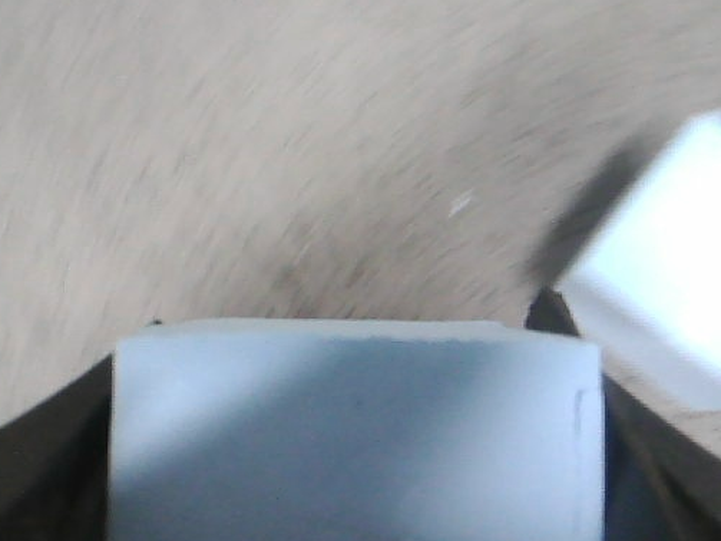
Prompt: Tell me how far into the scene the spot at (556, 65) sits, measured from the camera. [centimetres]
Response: The depth is 26.6 cm.

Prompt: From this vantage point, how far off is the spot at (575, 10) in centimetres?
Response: Approximately 26.9 cm.

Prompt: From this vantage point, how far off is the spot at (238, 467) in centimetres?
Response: It's roughly 8.2 cm from the lens.

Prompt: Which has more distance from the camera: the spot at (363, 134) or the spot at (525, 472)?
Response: The spot at (363, 134) is the farther one.

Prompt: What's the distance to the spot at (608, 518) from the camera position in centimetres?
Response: The spot at (608, 518) sits about 9.0 cm away.

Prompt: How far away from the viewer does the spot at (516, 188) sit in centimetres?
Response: 25.7 cm or so.

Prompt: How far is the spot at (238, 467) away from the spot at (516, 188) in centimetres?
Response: The distance is about 19.6 cm.

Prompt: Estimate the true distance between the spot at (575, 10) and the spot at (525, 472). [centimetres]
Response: Around 23.3 cm.

